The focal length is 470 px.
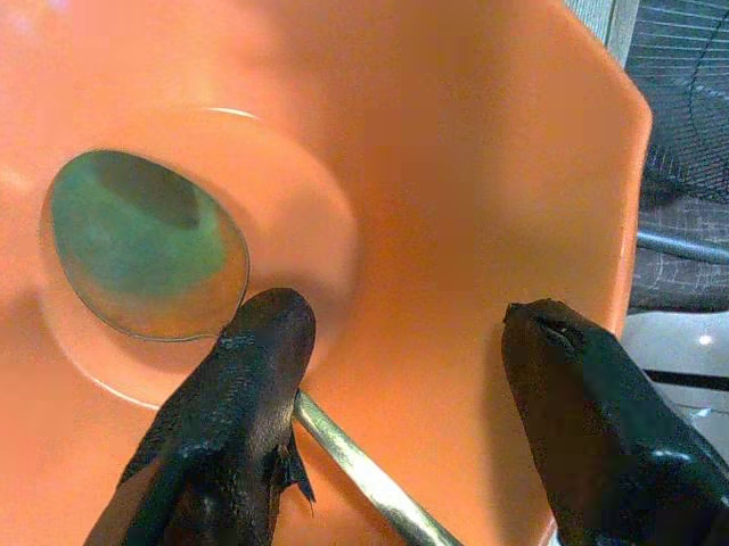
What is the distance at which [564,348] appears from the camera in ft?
0.245

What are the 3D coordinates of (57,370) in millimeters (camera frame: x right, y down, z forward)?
(-82, 26, 121)

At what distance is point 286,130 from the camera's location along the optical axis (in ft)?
0.485

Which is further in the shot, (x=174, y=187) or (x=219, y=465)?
(x=174, y=187)

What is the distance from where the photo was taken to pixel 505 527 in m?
0.085

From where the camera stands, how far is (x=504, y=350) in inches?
3.76

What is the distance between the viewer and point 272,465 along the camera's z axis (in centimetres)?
7.5

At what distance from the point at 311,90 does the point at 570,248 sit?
0.294ft

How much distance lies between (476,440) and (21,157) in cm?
13.7

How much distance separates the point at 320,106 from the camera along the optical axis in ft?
0.472

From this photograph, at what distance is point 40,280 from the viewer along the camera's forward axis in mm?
123

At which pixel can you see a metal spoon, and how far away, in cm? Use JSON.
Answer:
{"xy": [149, 245], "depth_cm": 12.5}

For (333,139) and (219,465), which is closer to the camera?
(219,465)

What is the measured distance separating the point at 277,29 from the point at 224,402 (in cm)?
11.4

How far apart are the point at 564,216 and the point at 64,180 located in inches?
5.17

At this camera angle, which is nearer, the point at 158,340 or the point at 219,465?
the point at 219,465

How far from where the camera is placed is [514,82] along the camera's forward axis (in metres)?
0.114

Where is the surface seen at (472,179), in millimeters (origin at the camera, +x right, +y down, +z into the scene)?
(28, -25, 124)
